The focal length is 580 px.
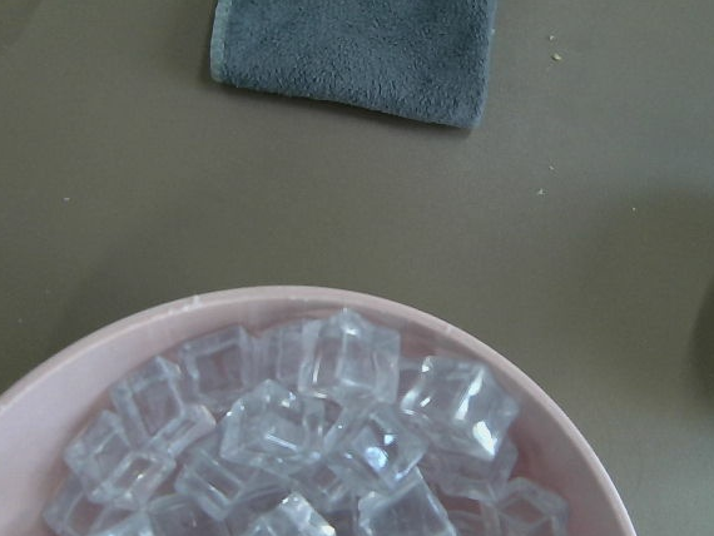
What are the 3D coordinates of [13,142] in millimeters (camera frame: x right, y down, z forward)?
(-147, -54, 252)

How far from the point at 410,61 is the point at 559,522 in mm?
196

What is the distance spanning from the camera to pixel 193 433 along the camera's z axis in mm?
179

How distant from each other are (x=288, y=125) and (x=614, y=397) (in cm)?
19.4

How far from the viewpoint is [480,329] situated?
0.857ft

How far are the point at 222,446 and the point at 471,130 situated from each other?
0.18 meters

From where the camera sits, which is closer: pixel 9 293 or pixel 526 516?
pixel 526 516

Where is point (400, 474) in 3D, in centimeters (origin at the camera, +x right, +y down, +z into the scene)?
(1.3, 6.4, 17.9)

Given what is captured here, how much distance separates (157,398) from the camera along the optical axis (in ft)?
0.59

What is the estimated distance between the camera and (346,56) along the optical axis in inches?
10.13

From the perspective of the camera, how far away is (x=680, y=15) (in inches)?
11.55

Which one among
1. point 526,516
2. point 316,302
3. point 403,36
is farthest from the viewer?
point 403,36

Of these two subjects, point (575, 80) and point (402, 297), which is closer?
point (402, 297)

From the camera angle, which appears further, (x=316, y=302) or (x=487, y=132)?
(x=487, y=132)

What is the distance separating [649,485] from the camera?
0.846ft

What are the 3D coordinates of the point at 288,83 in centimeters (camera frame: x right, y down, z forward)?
(-3.0, -8.1, 25.6)

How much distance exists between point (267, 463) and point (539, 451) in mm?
83

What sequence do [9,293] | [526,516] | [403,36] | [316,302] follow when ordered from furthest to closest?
[403,36], [9,293], [526,516], [316,302]

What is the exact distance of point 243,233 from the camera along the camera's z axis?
10.11 inches

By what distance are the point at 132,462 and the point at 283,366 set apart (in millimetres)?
58

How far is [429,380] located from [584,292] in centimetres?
13.2

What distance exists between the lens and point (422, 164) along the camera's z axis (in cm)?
26.8

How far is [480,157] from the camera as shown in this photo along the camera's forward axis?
0.891 ft
